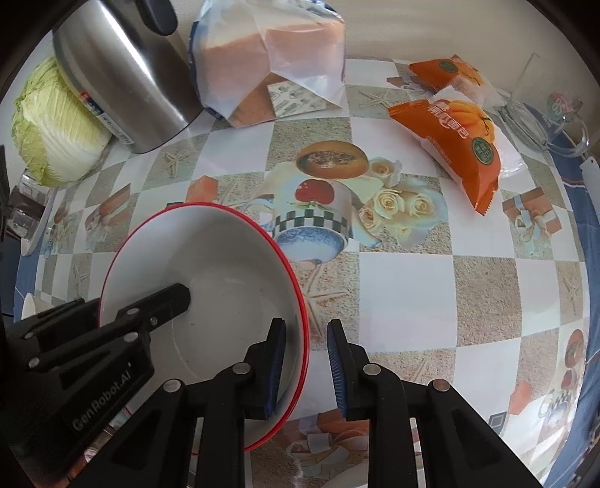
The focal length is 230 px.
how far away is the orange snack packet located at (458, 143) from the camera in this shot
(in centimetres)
It's about 11.7 centimetres away.

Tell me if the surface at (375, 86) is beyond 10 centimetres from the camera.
yes

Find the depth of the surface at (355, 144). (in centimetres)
Estimated at 16.1 centimetres.

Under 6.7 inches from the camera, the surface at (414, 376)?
yes

